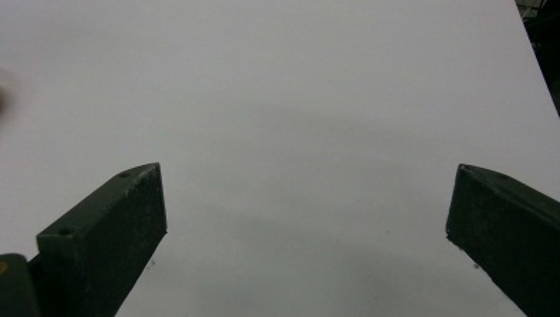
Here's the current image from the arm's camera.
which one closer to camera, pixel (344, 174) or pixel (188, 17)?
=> Measured from the camera, the closer of pixel (344, 174) and pixel (188, 17) is pixel (344, 174).
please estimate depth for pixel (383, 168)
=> In this image, the depth of pixel (383, 168) is roughly 15.1 cm.
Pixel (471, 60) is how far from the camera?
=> Pixel (471, 60) appears at a camera distance of 20.2 cm.
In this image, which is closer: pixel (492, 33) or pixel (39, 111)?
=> Of pixel (492, 33) and pixel (39, 111), the one in front from the camera's view is pixel (39, 111).
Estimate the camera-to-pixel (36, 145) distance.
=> From the viewpoint of this photo, pixel (36, 145) is 15.0 cm away.
